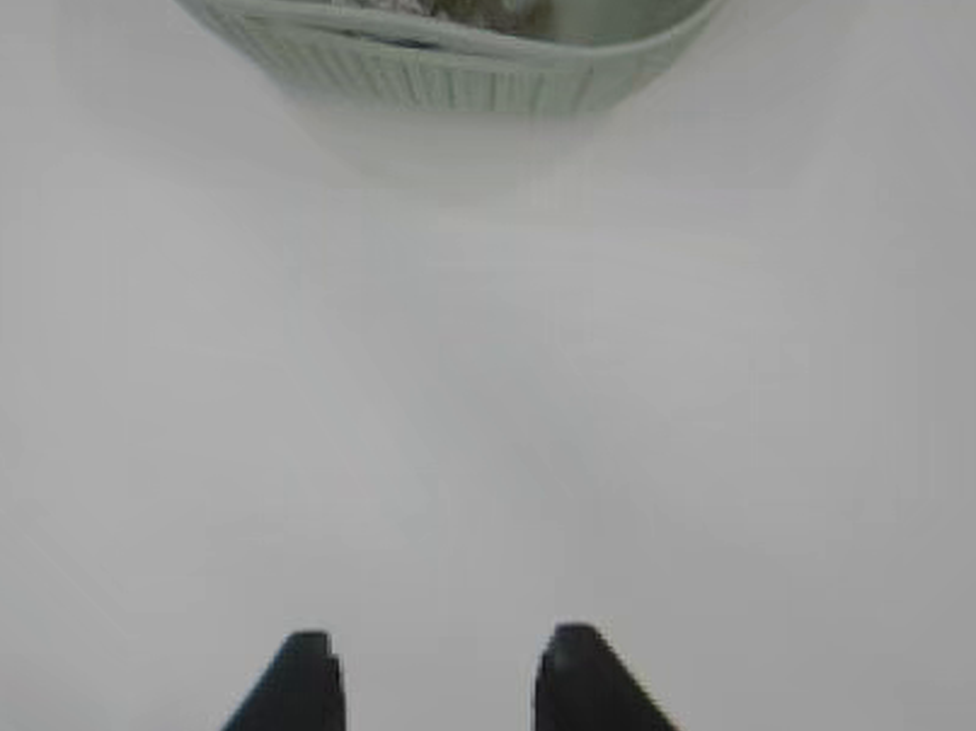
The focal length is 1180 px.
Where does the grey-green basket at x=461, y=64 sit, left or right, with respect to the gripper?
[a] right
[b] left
a
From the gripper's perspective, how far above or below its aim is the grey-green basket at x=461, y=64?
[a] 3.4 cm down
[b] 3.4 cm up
b
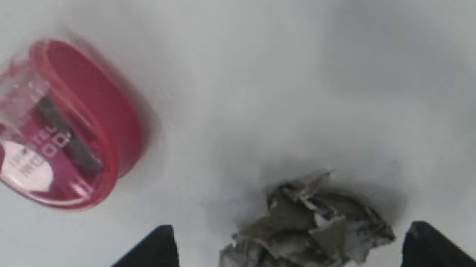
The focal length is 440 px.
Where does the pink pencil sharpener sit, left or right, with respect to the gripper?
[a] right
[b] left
b
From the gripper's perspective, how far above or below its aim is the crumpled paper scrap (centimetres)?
0.2 cm up
